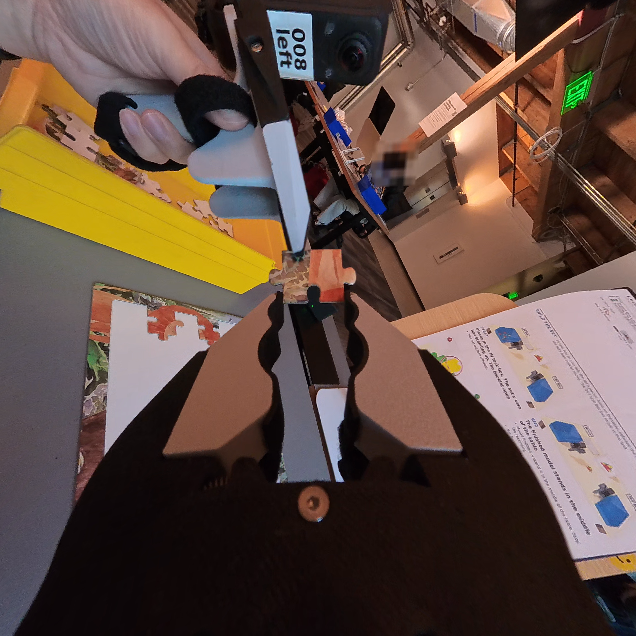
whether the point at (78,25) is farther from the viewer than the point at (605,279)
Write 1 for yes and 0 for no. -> 0
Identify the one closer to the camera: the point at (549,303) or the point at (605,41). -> The point at (549,303)
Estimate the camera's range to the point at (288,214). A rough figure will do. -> 0.14 m
